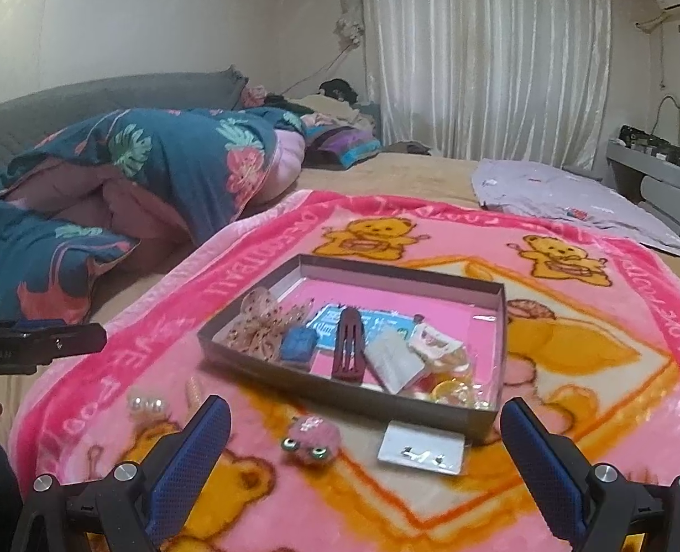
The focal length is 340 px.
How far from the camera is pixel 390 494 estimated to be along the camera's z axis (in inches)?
8.03

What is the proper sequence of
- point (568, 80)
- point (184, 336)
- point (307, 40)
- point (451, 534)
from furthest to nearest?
point (307, 40) > point (568, 80) > point (184, 336) > point (451, 534)

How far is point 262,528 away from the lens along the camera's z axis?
0.179 m

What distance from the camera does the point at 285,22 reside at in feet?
7.822

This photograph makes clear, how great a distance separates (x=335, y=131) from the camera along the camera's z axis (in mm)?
1442

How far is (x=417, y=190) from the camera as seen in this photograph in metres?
1.021

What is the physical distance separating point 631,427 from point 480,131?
2.678 m

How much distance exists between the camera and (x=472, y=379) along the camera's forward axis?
283 mm

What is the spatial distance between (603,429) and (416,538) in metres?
0.206

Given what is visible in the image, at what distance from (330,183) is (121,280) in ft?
2.458

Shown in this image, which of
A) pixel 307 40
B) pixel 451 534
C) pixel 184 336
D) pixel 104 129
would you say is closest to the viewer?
pixel 451 534

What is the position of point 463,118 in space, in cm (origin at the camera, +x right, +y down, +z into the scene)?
(95.2, -128.5, 238.5)

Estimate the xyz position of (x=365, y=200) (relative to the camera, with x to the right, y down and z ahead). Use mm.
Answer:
(58, -178, 787)

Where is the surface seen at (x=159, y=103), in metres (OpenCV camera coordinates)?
(-0.921, -0.888, 1.382)

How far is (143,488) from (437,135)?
2.878m

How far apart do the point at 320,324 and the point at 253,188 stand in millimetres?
412

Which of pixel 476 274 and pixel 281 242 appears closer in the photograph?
pixel 476 274

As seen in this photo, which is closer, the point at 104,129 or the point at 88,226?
the point at 104,129

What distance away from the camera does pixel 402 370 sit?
0.293 m

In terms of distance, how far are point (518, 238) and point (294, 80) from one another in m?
2.702

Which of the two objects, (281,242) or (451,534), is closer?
(451,534)

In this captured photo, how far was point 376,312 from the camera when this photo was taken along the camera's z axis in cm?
41.8

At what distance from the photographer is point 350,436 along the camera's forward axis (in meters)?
0.258
